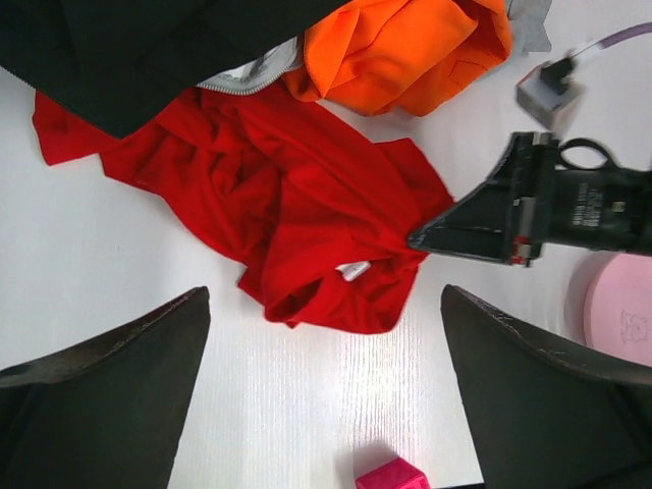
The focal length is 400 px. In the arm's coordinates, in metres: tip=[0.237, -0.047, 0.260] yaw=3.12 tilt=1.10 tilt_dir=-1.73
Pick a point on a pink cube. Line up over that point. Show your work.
Pink cube: at (397, 474)
Spot straight below the gripper: (267, 314)
Error right in the picture ≈ 0.124 m
Error up in the picture ≈ -0.146 m
Picture right, in the arm's axes = (cos(yaw), sin(yaw)) = (cos(3.12), sin(3.12)) = (-1.000, 0.022)
Picture up, in the arm's axes = (-sin(yaw), cos(yaw)) = (-0.022, -1.000)
Move = error right * picture right + error up * picture up = 0.124 * (-1.000, 0.022) + (-0.146) * (-0.022, -1.000) = (-0.121, 0.149) m
New position = tip + move = (0.237, -0.047) + (-0.121, 0.149) = (0.116, 0.102) m
Distance to move = sqrt((-0.121)^2 + 0.149^2) = 0.192 m
Already lined up (within 0.02 m)? 0.192 >= 0.02, so no
